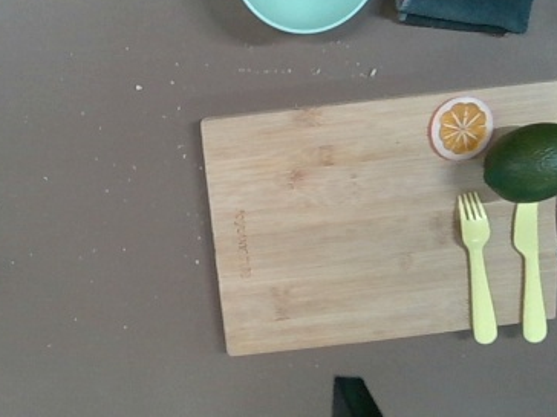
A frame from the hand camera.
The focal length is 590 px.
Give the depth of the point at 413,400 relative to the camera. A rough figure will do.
648 mm.
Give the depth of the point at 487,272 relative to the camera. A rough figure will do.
599 mm.
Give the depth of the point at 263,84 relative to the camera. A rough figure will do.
532 mm.
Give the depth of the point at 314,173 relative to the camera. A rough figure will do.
548 mm.
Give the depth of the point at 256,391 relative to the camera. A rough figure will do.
622 mm.
